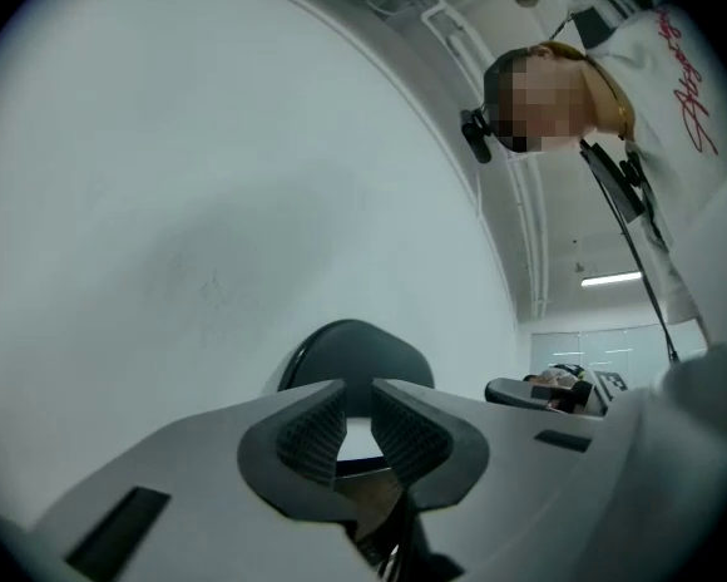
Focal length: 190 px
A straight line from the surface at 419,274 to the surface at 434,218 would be 29 cm long.
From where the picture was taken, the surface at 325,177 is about 36 cm away.
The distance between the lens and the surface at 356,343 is 35 cm.
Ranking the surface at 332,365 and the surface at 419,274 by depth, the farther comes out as the surface at 419,274.
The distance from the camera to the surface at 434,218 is 70 cm.
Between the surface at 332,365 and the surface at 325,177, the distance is 37 cm.
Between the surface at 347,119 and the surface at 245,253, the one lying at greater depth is the surface at 347,119.
